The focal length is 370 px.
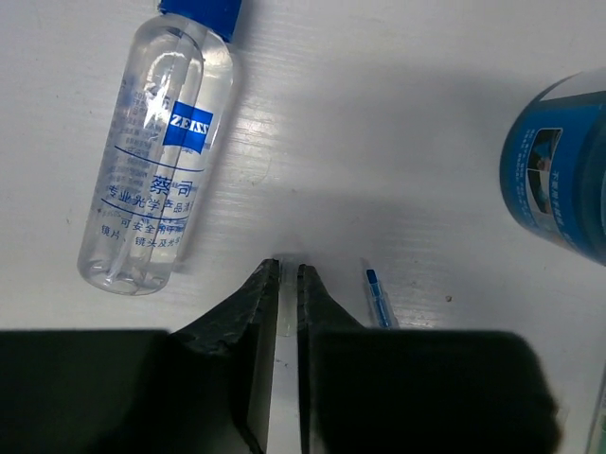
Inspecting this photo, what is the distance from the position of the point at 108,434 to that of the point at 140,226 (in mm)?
100

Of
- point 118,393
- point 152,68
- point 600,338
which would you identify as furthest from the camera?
point 600,338

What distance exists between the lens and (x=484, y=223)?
0.479ft

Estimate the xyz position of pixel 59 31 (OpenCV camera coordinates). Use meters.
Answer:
(-0.087, -0.071, 0.132)

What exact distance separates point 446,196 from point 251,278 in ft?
0.266

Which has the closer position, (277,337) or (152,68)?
(152,68)

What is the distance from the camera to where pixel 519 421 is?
29 mm

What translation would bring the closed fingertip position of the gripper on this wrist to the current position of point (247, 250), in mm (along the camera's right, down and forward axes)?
(-16, -9, 1)

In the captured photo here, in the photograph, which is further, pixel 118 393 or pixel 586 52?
pixel 586 52

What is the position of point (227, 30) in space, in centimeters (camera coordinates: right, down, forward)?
(-2.3, -6.2, 11.4)

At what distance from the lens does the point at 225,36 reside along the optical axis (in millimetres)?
115

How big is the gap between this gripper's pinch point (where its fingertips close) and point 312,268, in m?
0.014

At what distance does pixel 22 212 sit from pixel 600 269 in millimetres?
236

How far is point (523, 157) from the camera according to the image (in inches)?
4.92

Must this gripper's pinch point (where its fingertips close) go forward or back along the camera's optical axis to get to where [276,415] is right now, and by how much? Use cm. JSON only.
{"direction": "forward", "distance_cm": 2.0}

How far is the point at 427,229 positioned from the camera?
0.147 m

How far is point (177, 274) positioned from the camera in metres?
0.154

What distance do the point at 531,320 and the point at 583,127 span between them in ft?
0.290

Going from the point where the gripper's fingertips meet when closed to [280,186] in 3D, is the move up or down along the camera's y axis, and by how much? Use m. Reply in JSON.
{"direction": "up", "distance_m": 0.033}

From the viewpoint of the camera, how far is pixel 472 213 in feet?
0.477

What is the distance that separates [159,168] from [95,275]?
0.147 feet

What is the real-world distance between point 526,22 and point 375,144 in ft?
0.217

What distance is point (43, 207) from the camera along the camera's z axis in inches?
5.81

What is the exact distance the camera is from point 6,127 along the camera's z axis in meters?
0.140

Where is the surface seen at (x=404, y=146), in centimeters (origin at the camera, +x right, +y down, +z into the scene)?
(3.8, -3.2, 14.0)

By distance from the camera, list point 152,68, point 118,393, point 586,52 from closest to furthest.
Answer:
point 118,393 < point 152,68 < point 586,52

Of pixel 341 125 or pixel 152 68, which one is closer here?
pixel 152 68
